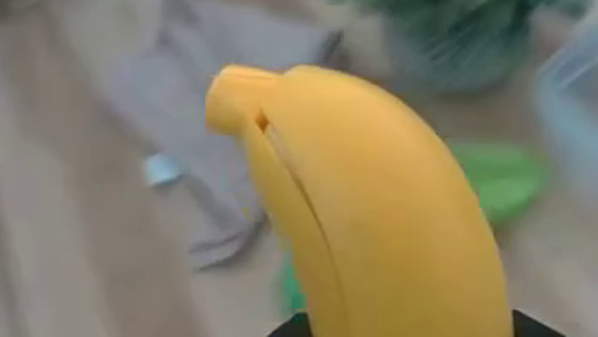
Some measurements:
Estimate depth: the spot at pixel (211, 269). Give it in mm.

About 334 millimeters

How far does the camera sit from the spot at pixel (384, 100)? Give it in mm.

About 89 millimeters

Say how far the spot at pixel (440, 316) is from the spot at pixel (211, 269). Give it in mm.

About 268 millimeters

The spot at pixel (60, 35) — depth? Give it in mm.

About 498 millimeters

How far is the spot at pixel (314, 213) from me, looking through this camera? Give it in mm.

About 84 millimeters

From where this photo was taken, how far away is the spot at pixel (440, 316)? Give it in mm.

About 78 millimeters

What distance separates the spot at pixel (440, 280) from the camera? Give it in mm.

About 79 millimeters

